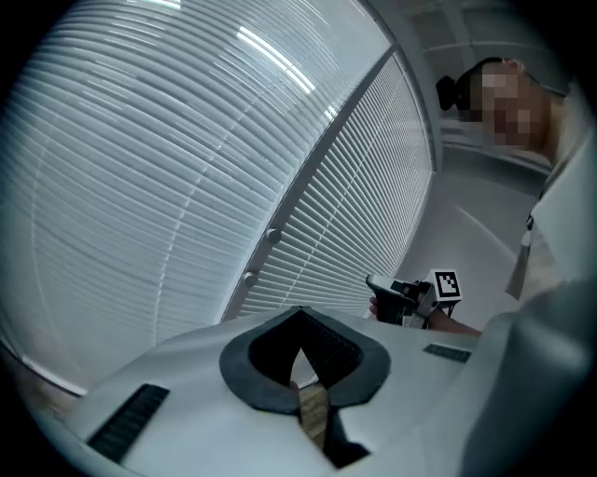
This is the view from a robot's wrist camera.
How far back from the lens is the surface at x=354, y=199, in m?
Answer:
0.437 metres or so.
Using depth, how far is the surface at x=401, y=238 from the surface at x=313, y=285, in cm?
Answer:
Just about 74.8 centimetres.
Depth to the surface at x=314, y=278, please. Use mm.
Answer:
Close to 453 millimetres.
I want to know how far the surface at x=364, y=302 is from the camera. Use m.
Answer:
I'd say 0.807 metres.
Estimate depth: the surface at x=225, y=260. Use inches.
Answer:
10.8 inches or so.
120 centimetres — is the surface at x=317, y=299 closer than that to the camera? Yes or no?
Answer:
Yes.
